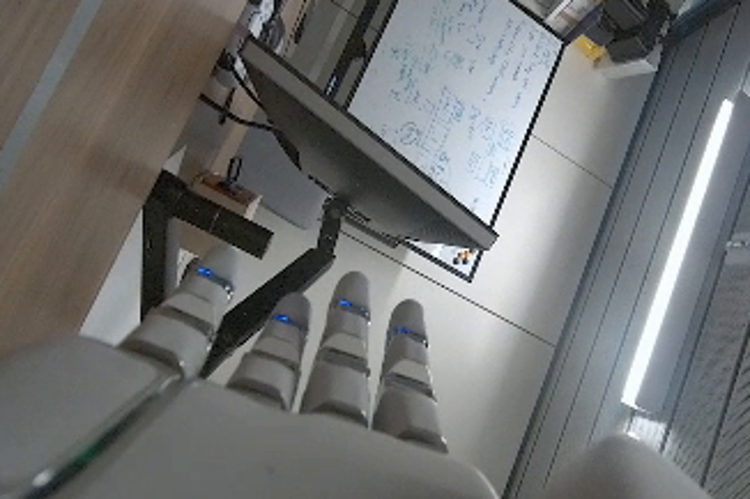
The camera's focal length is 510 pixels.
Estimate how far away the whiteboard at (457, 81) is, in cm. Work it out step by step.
Physical span ~ 75.0 cm
Edges: (378, 45), (533, 116)
Span in pixels = sqrt((533 - 378)**2 + (116 - 45)**2) = 170 px
Depth = focal length * physical span / span in pixels = 510 * 75.0 / 170 = 225.0 cm
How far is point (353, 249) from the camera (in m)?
2.278
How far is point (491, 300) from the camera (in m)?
2.552
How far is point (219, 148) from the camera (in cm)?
106.8
